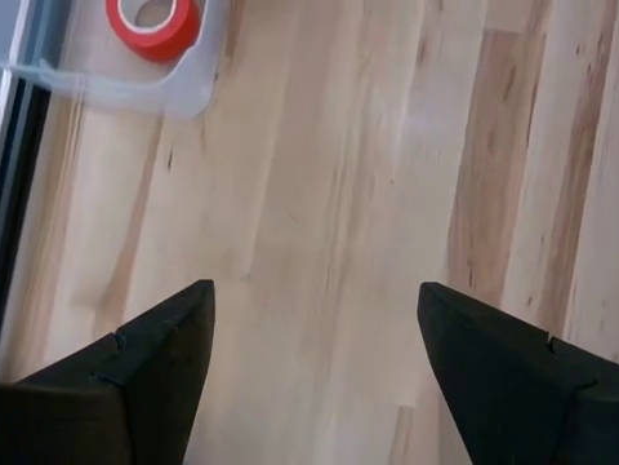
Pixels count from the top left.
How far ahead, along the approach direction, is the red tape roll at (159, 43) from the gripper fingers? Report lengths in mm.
230 millimeters.
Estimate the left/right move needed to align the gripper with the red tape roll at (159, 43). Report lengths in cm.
Left: 10.0 centimeters.
